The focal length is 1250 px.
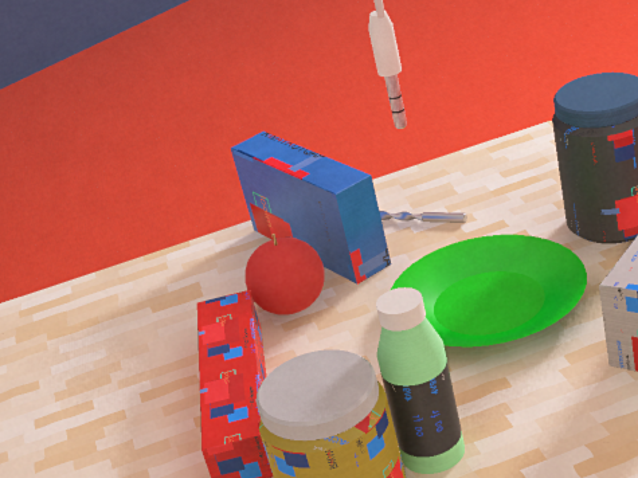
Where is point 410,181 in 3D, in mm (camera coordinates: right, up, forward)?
(89, 55, 1209)

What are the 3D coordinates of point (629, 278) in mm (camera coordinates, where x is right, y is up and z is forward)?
(215, -27, 858)

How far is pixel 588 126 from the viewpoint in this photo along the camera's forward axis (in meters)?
0.98

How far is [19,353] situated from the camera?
1093 millimetres

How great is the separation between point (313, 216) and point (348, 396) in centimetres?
32.9

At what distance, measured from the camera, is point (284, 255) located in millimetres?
1019

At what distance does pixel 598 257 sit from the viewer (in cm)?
102.1

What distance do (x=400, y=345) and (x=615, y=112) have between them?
303 mm

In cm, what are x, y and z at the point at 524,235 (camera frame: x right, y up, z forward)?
(17.2, 0.3, 104.0)

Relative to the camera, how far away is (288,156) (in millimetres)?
1106

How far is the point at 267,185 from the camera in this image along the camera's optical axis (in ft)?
3.68

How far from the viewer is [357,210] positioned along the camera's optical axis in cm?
104.3

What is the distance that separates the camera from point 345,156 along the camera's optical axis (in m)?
2.69

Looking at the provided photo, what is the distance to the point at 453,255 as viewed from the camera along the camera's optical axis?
1046mm
